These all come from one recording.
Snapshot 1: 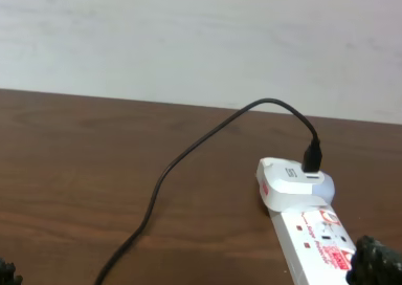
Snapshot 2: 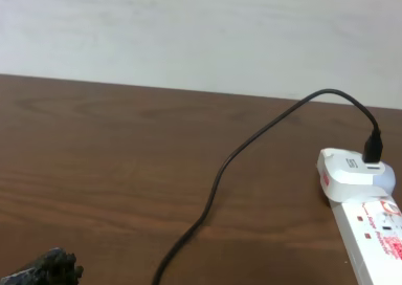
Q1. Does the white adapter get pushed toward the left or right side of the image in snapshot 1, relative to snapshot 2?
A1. left

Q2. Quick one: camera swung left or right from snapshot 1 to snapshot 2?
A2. left

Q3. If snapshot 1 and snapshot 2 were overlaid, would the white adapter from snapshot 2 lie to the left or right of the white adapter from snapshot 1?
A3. right

